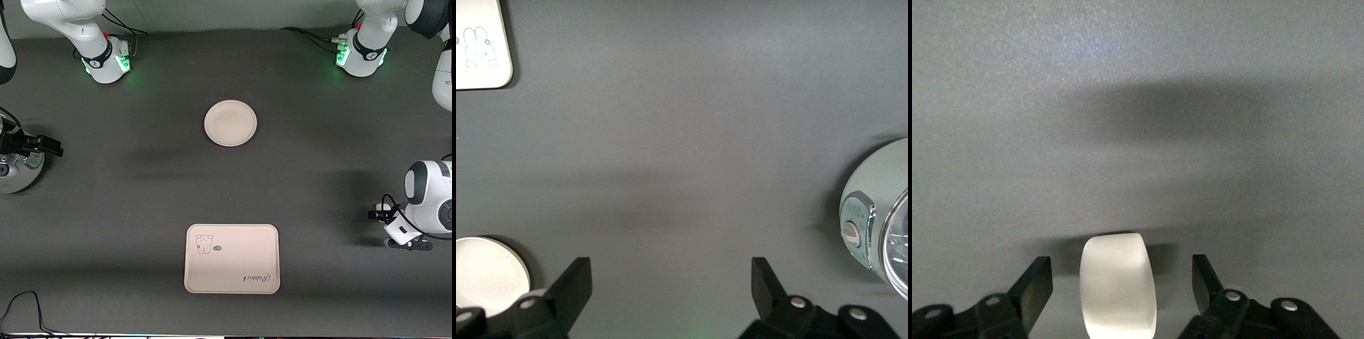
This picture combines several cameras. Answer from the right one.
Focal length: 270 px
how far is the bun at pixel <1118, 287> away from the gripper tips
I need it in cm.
3.6
